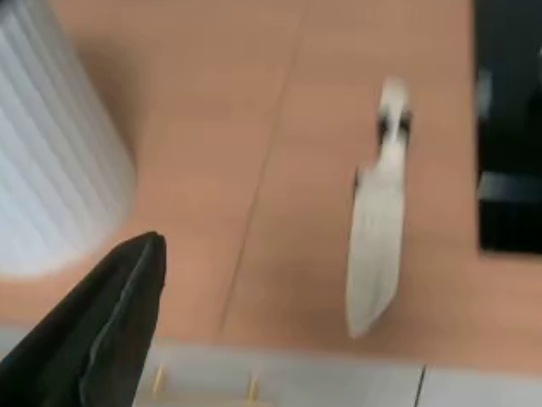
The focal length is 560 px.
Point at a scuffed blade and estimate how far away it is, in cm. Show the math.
Location: (378, 208)
Edges: (350, 253), (400, 257)
Span in pixels = sqrt((400 - 350)**2 + (257 - 253)**2) = 50 px
Physical span ~ 3.7 cm
Distance from the camera = focal length * physical span / span in pixels = 560 * 3.7 / 50 = 41.4 cm
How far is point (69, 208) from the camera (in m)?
0.424
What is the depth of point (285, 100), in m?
0.513
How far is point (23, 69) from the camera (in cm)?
35.3
